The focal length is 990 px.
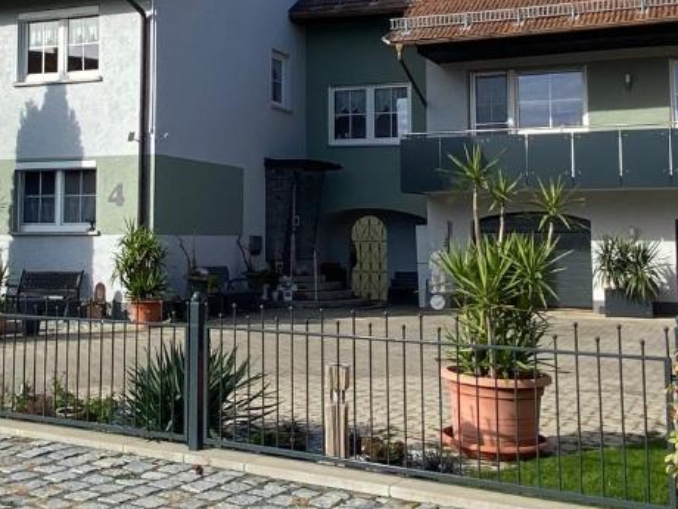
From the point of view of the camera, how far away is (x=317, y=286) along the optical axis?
22.2 m

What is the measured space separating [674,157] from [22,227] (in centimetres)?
1276

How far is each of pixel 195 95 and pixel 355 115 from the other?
226 inches

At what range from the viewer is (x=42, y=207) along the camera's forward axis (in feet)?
65.2

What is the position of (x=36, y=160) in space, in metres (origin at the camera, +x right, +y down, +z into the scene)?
(-6.15, -1.91, 19.68)

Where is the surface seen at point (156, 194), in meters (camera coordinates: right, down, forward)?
(-3.51, -1.17, 18.90)

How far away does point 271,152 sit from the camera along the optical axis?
23617 mm

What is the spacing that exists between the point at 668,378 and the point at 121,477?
3667mm

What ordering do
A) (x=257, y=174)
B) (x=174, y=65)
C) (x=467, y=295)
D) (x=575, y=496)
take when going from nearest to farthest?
(x=575, y=496) → (x=467, y=295) → (x=174, y=65) → (x=257, y=174)

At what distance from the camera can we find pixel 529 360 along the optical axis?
7251 mm

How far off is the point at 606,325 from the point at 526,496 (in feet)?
42.5

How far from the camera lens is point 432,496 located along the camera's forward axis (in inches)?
256

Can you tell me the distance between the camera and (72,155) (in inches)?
765

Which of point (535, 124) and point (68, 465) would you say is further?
point (535, 124)

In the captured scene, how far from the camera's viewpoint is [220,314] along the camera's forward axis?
19516 mm

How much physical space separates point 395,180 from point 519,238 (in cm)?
1676

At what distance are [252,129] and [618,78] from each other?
7987 mm

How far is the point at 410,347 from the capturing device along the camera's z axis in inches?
634

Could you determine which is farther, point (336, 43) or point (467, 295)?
point (336, 43)

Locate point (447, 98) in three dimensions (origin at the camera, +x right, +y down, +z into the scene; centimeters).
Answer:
(233, -340, 2150)

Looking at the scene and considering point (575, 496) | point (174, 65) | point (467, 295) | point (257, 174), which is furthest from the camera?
point (257, 174)

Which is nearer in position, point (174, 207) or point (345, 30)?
point (174, 207)

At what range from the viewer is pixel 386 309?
2103 centimetres
